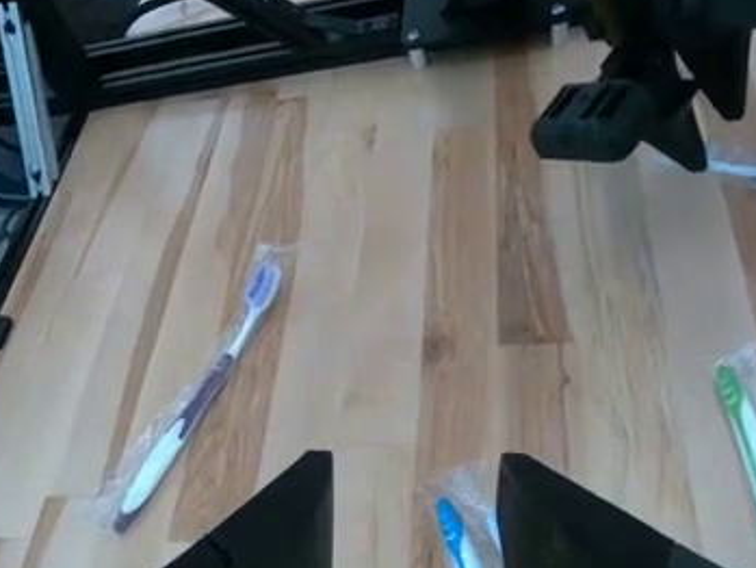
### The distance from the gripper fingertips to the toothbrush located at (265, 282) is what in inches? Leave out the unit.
13.7

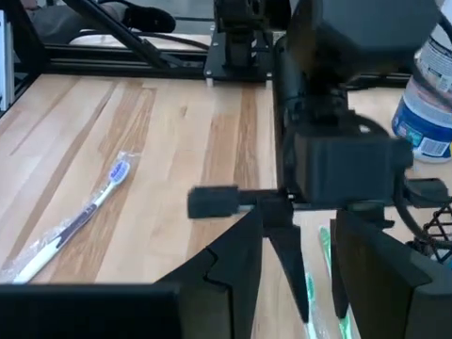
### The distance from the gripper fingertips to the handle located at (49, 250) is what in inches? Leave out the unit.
13.1

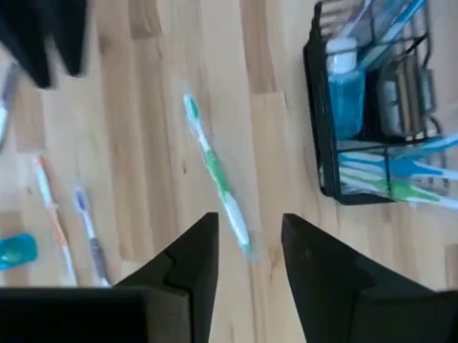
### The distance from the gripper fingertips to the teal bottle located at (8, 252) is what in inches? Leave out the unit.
16.0

